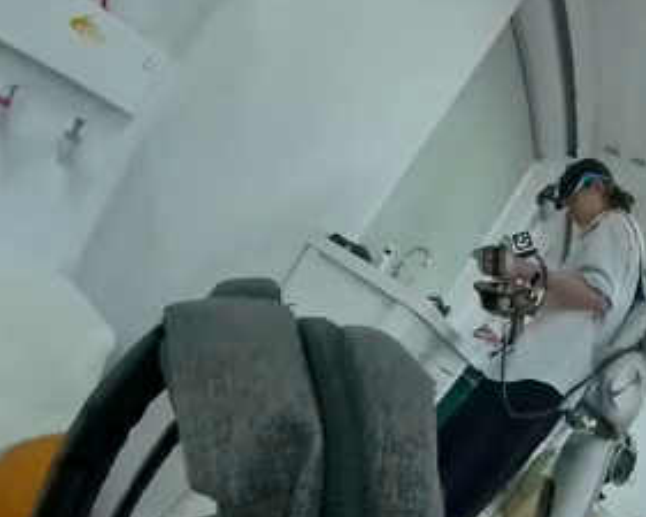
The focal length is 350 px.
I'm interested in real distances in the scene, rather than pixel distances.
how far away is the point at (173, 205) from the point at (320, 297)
It comes to 536 millimetres.
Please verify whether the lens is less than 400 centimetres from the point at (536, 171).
yes
